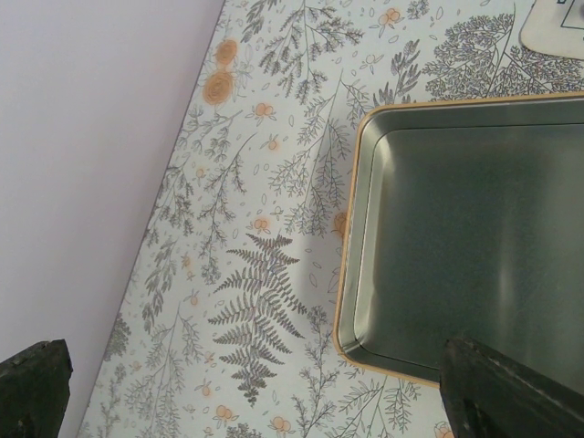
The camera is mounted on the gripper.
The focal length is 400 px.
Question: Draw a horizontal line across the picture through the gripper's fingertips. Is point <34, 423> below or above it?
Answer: Below.

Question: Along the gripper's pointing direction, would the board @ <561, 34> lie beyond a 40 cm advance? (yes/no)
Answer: No.

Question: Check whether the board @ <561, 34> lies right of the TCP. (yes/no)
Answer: Yes.

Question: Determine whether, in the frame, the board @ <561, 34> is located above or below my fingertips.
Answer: Above.

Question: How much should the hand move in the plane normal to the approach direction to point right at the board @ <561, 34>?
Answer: Right by 22.0 cm, up by 7.3 cm.

